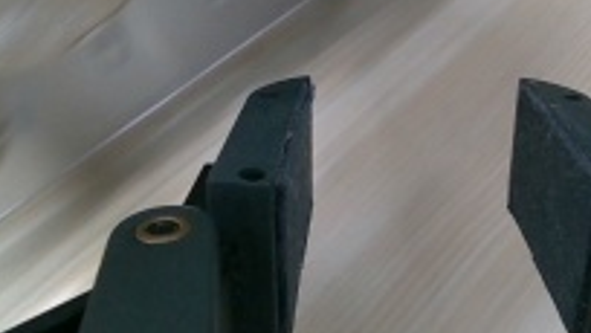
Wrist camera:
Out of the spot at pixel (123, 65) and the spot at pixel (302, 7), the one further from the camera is the spot at pixel (302, 7).
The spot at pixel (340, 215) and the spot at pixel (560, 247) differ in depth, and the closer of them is the spot at pixel (560, 247).
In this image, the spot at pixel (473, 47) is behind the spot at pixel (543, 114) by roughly 5 in.
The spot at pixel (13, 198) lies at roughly 8 in from the camera.
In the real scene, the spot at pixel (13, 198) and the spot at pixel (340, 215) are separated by 4 in, point to point.
